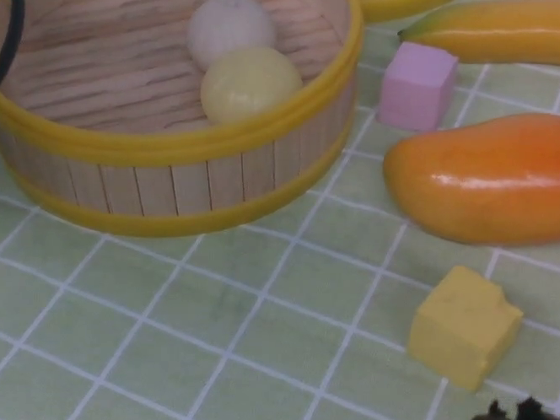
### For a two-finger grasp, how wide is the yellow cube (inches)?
Roughly 1.6 inches.

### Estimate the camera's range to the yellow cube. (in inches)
Roughly 13.0 inches.

